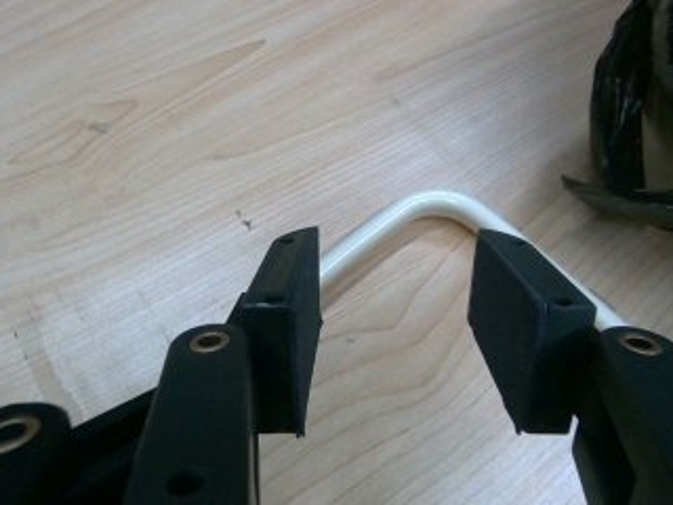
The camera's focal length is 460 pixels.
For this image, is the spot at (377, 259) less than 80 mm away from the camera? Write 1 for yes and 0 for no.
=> 0
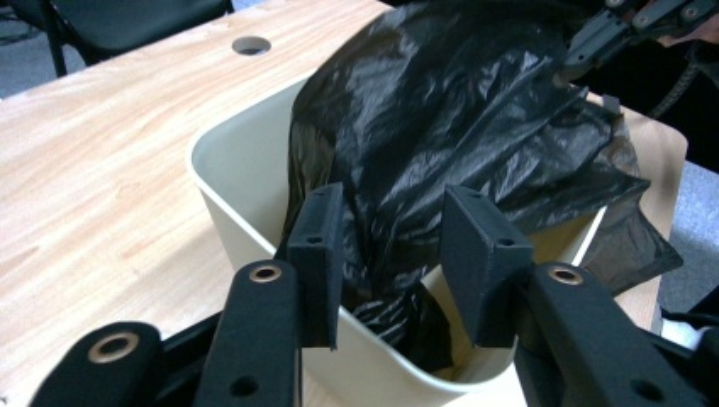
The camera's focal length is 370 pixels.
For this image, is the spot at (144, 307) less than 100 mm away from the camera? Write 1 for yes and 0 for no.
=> 0
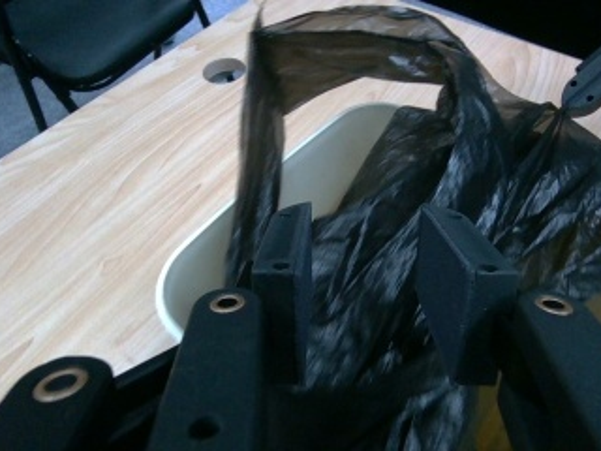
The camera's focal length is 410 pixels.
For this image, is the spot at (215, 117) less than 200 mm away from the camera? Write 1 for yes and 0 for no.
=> 0
